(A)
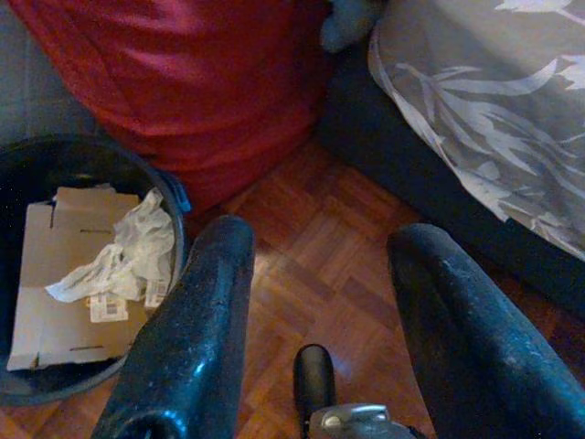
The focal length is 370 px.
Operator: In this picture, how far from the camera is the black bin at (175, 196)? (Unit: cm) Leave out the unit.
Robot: 46.3
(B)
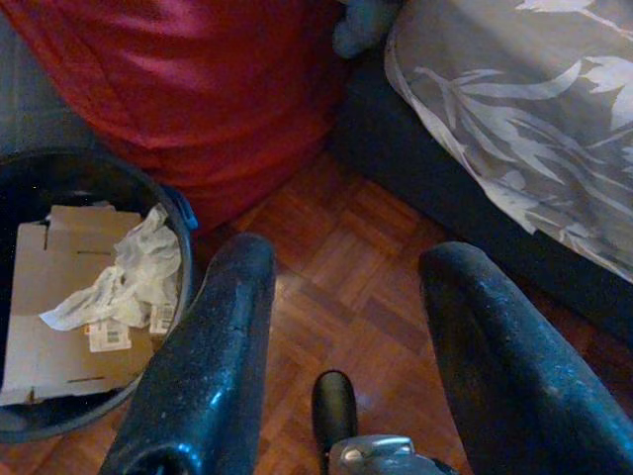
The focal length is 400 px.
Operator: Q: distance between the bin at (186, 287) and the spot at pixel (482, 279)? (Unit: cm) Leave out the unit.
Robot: 38.8
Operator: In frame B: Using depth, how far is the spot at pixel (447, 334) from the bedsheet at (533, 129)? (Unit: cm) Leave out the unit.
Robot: 42.1
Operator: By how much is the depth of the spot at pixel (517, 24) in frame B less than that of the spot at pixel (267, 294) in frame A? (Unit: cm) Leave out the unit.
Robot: 30.8
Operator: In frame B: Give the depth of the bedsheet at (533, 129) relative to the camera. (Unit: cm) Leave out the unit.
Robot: 42.6
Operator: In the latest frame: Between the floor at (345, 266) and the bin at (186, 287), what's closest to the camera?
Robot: bin
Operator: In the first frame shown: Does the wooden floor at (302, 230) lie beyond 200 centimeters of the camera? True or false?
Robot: false
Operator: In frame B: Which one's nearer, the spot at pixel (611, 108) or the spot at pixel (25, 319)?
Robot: spot at pixel (611, 108)
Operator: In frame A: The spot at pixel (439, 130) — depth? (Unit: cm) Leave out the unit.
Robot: 47.9
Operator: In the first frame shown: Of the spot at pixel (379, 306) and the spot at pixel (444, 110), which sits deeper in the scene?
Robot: spot at pixel (379, 306)
